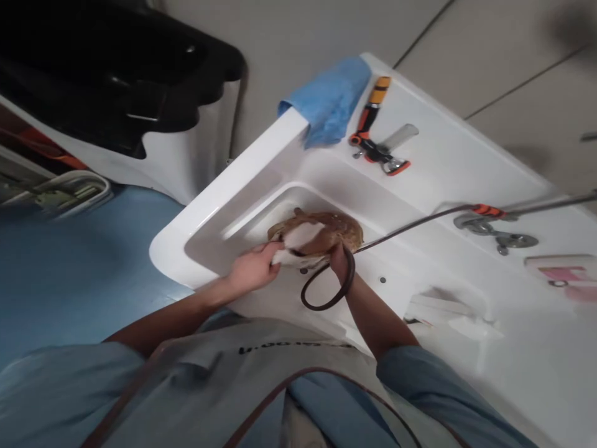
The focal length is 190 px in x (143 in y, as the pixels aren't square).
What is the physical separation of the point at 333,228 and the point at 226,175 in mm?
280

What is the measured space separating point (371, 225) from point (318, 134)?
0.512 meters

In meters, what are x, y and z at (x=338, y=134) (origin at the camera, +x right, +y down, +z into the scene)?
(0.094, -0.280, 0.475)

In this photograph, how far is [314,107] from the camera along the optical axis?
38.1cm

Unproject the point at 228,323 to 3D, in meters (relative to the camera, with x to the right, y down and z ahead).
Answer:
(-0.117, 0.219, 0.312)

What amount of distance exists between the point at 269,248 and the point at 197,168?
2.735 ft

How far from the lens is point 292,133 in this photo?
15.07 inches

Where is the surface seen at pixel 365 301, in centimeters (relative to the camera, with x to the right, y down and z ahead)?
(13.7, 21.2, 40.5)

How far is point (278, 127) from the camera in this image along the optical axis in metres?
0.381

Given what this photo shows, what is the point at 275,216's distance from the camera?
80.1 cm

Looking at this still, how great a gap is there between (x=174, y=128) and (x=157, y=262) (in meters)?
0.547

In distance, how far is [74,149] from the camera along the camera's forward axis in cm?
84.5

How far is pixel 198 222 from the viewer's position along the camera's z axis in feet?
1.233

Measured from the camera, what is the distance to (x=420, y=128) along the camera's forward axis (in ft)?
1.642

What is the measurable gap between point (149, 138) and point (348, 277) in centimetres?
80.9

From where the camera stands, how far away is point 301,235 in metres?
0.395

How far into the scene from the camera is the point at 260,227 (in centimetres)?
76.2

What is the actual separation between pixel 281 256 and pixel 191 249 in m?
0.354
